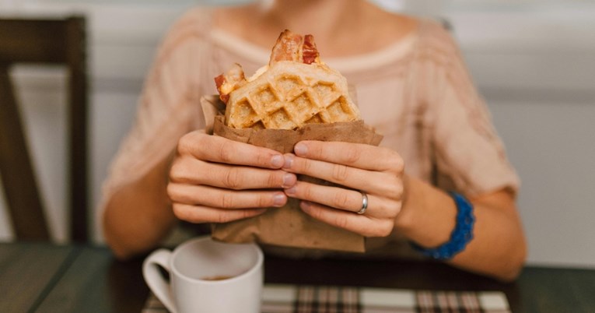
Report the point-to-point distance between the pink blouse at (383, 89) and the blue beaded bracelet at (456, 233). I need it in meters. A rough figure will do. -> About 0.25 meters
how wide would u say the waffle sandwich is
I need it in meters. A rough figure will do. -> About 0.11 meters
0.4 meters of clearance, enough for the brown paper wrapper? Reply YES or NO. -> YES
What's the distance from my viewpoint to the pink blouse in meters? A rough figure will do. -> About 1.08 meters
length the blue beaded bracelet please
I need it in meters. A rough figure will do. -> About 0.07 meters
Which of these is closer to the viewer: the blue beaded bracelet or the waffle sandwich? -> The waffle sandwich
